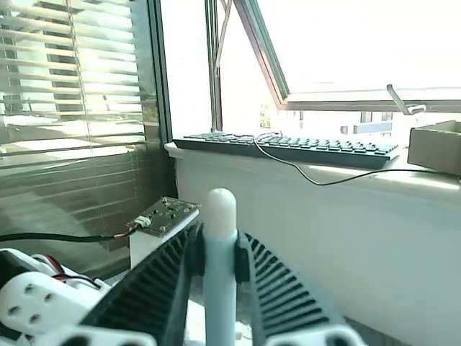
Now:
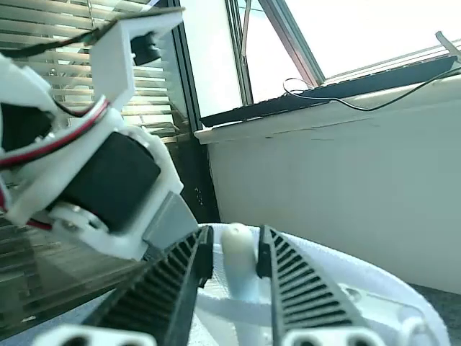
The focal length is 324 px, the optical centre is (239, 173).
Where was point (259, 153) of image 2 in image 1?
[223, 180]
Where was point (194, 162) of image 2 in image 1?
[161, 171]
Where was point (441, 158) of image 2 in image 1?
[367, 227]
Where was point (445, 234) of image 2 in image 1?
[361, 281]
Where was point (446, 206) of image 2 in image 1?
[365, 262]
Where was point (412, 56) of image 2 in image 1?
[367, 93]
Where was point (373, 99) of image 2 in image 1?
[323, 173]
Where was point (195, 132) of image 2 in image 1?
[165, 145]
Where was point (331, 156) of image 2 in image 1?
[285, 200]
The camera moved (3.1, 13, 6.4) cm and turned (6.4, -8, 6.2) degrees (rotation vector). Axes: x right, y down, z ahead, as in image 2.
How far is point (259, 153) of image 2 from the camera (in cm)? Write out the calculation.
In image 1: (223, 180)
Lens distortion: small
Corrected for the turn = (223, 180) rotated by (-6.4, 8, -6.2) degrees = (271, 216)
Disparity in y = 216 - 153 = 63 px
Pixels from centre = 216 - 173 = 43 px
Depth = (focal length · move down - pixels from centre · move ahead) / disparity = (324 · 13 - 43 · 6.4) / 63 = (4212 - 275.2) / 63 = 3936.8 / 63 = 62.5 cm
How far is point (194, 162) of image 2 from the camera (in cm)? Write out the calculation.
In image 1: (161, 171)
Lens distortion: small
Corrected for the turn = (161, 171) rotated by (-6.4, 8, -6.2) degrees = (209, 213)
Disparity in y = 213 - 162 = 51 px
Pixels from centre = 213 - 173 = 40 px
Depth = (focal length · move down - pixels from centre · move ahead) / disparity = (324 · 13 - 40 · 6.4) / 51 = (4212 - 256) / 51 = 3956 / 51 = 77.6 cm
